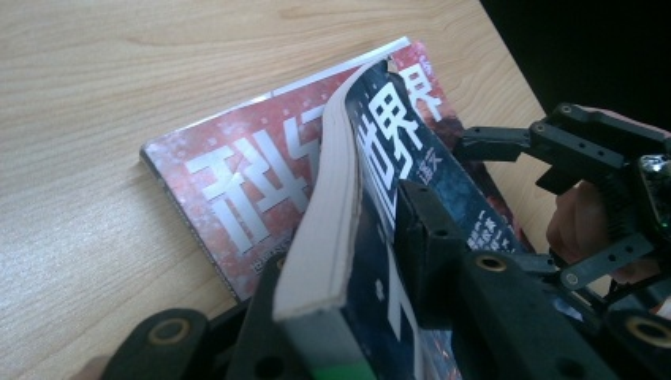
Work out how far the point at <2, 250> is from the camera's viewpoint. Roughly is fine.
Approx. 113 mm.

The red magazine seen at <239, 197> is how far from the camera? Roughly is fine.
Approx. 137 mm.

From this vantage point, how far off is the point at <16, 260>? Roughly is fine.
Approx. 114 mm.

